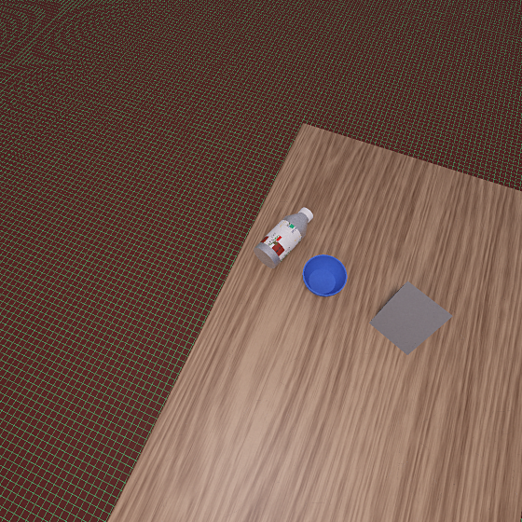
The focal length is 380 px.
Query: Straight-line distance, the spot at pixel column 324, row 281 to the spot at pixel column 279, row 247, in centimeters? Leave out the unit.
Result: 11.2
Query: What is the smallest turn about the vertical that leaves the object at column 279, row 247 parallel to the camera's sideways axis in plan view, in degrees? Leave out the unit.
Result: 49
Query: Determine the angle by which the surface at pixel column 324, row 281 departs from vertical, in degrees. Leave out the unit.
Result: 90
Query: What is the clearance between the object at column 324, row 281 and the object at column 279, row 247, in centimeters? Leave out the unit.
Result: 4.2
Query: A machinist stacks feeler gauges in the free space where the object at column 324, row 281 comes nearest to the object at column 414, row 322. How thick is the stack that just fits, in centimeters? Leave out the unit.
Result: 7.6
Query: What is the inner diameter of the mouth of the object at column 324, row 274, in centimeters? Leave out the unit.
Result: 7.7
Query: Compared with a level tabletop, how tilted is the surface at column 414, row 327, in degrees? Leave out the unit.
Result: 62
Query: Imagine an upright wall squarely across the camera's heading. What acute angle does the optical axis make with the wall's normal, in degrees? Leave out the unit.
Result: 66
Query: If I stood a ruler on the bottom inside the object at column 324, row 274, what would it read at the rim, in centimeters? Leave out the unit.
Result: 3.4
